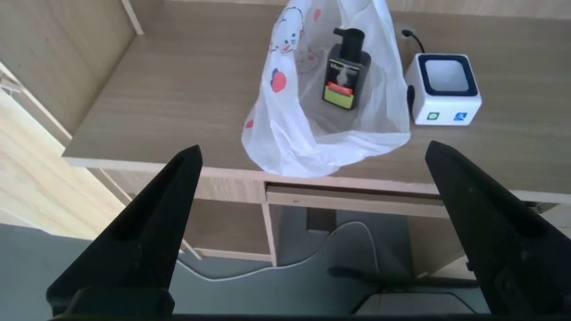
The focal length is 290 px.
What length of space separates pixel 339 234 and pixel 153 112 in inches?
32.93

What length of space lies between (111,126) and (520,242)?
0.57 m

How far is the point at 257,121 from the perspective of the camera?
0.44 m

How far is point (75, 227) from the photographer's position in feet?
3.13

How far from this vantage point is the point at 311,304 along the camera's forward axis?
1.01 m

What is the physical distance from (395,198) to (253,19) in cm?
51.0

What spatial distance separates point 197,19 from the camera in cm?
69.3

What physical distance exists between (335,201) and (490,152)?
0.27 metres

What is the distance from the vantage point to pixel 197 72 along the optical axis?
0.59 metres

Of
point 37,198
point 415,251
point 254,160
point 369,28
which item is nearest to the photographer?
point 254,160

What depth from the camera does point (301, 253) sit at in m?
1.10

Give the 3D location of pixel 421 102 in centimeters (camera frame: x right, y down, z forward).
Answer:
(22.5, -10.5, 48.2)

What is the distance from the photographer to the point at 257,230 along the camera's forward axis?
1032mm

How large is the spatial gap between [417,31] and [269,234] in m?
0.60

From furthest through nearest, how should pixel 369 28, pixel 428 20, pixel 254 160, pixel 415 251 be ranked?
1. pixel 415 251
2. pixel 428 20
3. pixel 369 28
4. pixel 254 160

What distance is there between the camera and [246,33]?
26.03 inches

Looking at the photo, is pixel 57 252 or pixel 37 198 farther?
pixel 57 252

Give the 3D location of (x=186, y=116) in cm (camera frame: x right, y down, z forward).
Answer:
(-16.7, -9.0, 52.2)

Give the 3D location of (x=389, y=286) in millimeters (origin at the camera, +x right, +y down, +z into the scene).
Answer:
(377, 419, 1052)

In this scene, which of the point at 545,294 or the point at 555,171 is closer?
the point at 545,294

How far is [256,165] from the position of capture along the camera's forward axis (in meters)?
0.46

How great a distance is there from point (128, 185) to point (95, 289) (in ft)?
1.87

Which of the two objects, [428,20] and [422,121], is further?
[428,20]
